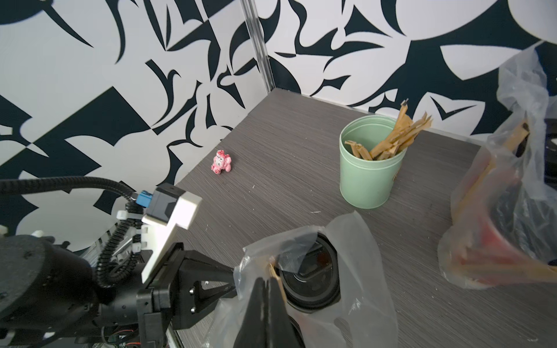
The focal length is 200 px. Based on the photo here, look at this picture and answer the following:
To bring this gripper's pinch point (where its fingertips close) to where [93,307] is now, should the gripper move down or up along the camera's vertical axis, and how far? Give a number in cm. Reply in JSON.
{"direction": "down", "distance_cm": 7.0}

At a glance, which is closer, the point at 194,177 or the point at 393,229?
the point at 393,229

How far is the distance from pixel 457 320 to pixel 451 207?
0.175 m

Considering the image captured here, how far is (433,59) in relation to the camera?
422 mm

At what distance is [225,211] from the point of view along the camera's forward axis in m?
0.537

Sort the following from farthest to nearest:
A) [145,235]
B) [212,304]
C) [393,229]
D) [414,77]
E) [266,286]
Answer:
[414,77], [393,229], [212,304], [145,235], [266,286]

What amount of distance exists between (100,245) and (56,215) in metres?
0.139

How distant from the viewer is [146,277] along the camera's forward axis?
0.648 ft

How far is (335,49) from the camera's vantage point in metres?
0.551

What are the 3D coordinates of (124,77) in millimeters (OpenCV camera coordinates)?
(-371, -238, 505)

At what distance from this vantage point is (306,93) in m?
0.740

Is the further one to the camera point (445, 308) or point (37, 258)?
point (445, 308)

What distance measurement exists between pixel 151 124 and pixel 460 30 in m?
0.762

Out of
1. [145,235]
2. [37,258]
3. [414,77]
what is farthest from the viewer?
[414,77]

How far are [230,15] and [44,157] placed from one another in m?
0.619

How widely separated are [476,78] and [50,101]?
0.908m

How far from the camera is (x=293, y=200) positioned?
49.4 cm

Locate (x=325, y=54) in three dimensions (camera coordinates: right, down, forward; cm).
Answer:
(17.3, -33.8, 58.2)

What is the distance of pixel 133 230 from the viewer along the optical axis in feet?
0.703

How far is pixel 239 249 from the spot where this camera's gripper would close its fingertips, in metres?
0.393

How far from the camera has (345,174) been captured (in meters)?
0.389

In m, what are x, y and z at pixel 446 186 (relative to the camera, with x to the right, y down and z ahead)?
(0.373, 0.021, 0.408)

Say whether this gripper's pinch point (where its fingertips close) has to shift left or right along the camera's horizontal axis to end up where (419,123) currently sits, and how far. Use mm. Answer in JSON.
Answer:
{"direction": "right", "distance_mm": 212}

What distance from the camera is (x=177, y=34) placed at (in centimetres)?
54.8

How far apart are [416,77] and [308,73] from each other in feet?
1.043

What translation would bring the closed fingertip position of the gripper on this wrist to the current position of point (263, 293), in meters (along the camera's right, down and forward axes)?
(-0.002, -0.005, -0.015)

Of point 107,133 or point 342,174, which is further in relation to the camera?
point 107,133
